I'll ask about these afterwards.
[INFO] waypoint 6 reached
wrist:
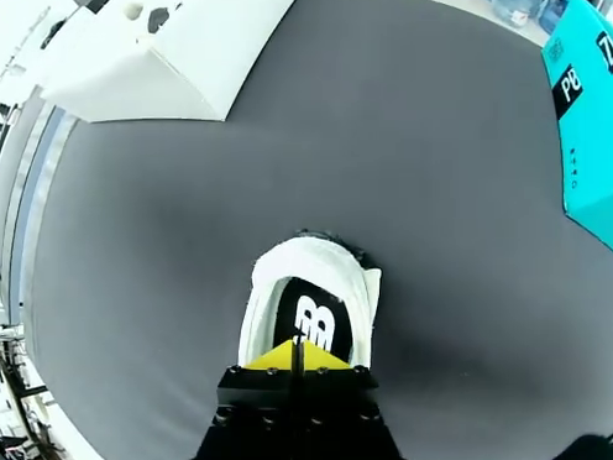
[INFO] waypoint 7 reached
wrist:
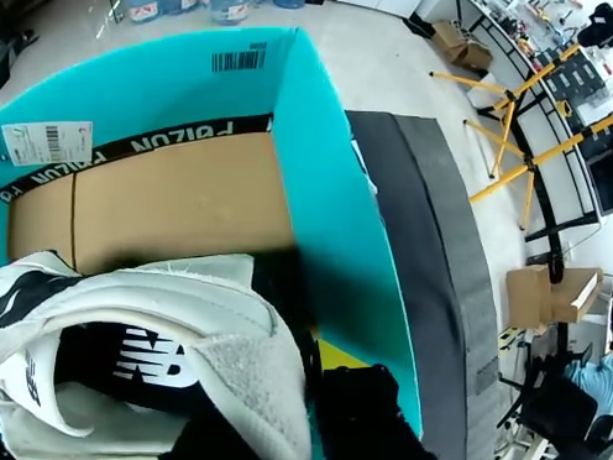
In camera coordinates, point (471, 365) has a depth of 291 mm.
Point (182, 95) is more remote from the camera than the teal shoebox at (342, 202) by 36 mm.
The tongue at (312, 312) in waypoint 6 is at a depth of 168 mm.
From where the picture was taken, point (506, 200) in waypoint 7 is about 1515 mm away.
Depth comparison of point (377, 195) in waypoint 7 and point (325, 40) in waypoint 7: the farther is point (325, 40) in waypoint 7.
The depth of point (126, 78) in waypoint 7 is 140 mm.
